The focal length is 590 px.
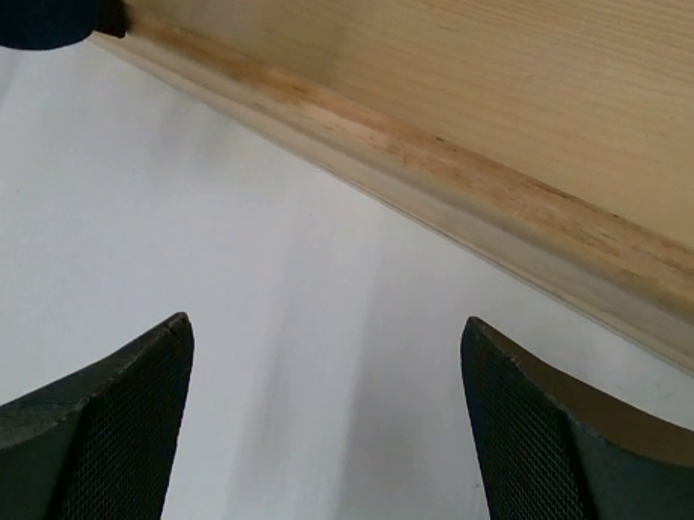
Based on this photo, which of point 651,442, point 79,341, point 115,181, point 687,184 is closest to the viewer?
point 651,442

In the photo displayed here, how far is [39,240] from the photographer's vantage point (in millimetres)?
339

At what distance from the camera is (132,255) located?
1.002ft

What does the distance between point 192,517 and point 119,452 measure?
150 mm

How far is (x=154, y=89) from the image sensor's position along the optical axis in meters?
0.358

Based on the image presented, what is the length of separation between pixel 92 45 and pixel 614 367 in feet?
1.267

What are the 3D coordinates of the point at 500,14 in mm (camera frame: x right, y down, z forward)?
(71, -114, 275)

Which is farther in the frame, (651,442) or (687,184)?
(687,184)

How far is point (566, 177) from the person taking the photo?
229 mm

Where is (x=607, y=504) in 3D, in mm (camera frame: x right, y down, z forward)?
(32, 30, 73)

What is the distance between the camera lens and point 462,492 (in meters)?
0.199

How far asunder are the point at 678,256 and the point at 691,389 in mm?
57

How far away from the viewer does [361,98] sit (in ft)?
0.935

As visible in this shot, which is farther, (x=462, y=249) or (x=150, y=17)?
(x=150, y=17)

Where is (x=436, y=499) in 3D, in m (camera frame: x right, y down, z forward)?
(0.031, 0.082, 0.201)

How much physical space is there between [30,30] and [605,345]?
0.807 ft

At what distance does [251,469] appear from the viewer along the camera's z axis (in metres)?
0.231

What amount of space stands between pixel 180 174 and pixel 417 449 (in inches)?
7.64

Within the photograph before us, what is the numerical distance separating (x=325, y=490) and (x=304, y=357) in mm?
53

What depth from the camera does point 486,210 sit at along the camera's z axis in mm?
187

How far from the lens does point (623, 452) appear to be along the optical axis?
71 mm

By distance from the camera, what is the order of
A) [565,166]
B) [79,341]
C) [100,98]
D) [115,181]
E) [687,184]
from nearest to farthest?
[687,184]
[565,166]
[79,341]
[115,181]
[100,98]

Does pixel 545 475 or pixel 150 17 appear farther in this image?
pixel 150 17
